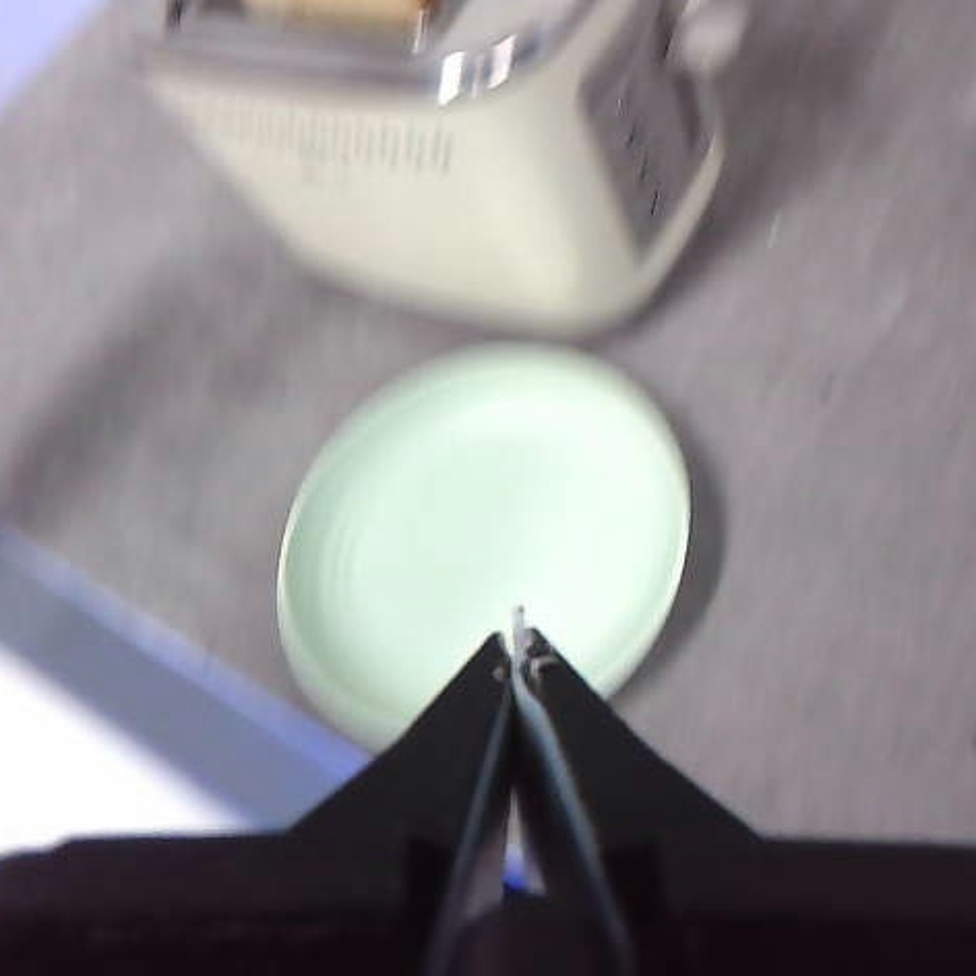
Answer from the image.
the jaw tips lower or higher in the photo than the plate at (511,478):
Lower.
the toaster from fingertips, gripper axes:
0.3in to the left; 2.2in up; 10.5in forward.
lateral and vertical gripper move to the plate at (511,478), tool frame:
0.1in to the left; 3.6in down.
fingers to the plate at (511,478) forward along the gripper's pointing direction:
12.1in.
